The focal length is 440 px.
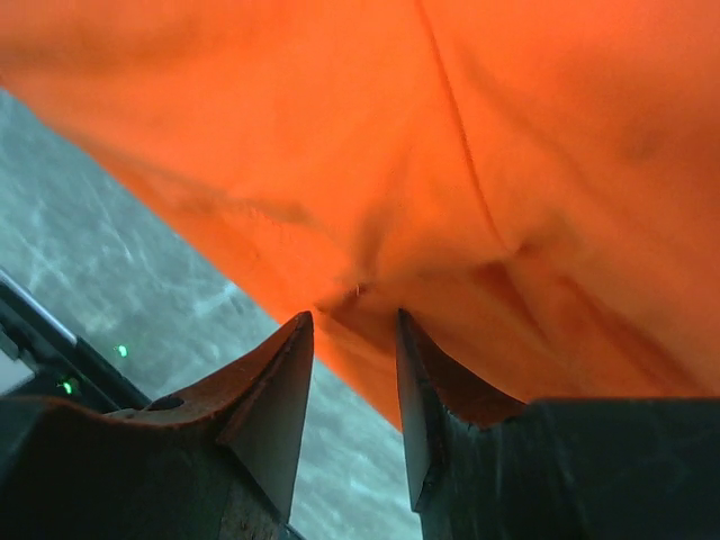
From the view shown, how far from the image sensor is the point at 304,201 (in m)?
0.121

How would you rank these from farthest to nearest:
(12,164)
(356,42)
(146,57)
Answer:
(12,164) > (146,57) > (356,42)

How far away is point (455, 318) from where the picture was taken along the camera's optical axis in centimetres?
13.4

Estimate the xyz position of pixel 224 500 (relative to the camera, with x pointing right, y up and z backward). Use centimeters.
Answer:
(-2.2, -3.5, -6.5)

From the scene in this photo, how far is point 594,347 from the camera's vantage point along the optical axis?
0.371 feet

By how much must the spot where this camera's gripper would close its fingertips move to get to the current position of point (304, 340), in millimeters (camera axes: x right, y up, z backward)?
(-14, -3, 17)

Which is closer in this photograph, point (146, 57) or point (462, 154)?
point (462, 154)

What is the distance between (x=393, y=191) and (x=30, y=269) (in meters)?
0.285

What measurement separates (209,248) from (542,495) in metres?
0.165

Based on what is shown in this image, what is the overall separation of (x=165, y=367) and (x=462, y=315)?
0.646 feet

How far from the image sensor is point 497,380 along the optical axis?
136mm

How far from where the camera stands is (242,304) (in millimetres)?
192

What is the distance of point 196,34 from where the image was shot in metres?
0.116

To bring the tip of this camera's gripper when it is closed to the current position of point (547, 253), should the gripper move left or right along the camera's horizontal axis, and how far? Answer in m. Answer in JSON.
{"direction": "right", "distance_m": 0.048}

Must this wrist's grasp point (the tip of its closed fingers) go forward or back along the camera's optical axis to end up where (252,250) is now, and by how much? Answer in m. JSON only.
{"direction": "forward", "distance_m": 0.020}

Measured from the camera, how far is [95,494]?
0.040 meters

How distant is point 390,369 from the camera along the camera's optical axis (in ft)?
0.533

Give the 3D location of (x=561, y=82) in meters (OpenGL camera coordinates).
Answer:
(0.039, 0.038, -0.090)

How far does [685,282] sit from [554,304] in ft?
0.096

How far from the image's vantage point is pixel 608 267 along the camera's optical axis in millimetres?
98

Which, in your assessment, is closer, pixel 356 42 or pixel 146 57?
pixel 356 42

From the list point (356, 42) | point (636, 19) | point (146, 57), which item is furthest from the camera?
point (146, 57)

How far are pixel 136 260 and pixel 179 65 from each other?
12.5 centimetres

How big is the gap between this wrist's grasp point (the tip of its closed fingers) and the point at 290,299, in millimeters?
31

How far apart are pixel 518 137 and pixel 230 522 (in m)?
0.093

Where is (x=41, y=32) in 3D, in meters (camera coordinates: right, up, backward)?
(-0.096, 0.069, -0.128)

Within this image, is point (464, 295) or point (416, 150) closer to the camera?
point (416, 150)
